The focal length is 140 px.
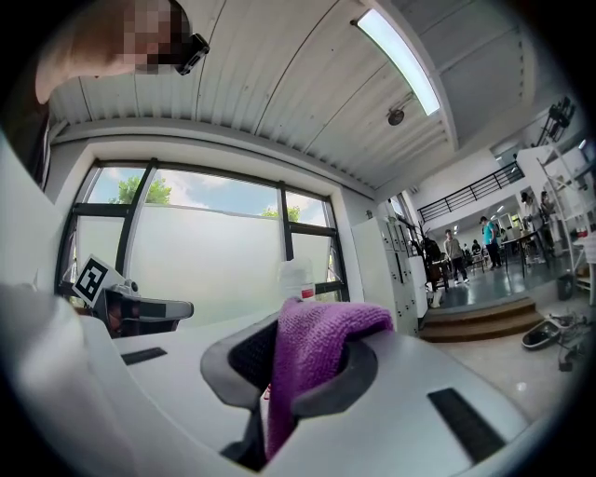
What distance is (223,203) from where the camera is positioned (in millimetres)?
1505

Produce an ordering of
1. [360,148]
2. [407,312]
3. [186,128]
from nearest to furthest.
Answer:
[186,128] → [407,312] → [360,148]

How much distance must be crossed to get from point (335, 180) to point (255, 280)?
1987 mm

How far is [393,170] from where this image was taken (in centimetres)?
225.3

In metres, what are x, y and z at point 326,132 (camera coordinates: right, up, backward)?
(0.408, 1.418, -1.540)

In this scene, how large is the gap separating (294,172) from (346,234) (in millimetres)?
1179

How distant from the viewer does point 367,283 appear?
170.2cm

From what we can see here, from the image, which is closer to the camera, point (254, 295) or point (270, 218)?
point (254, 295)

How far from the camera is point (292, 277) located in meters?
0.948

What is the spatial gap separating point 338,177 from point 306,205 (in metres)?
0.712

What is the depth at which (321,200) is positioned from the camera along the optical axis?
2449 millimetres

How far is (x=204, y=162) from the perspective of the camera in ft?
4.618

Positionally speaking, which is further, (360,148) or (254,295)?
(360,148)

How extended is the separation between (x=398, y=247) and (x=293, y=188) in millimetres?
1797

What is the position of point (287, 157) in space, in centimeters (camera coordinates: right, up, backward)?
(-10.1, 111.0, -169.9)

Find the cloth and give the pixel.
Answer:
[317, 343]

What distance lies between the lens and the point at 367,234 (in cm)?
175.6

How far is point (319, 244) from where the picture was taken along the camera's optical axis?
6.966ft
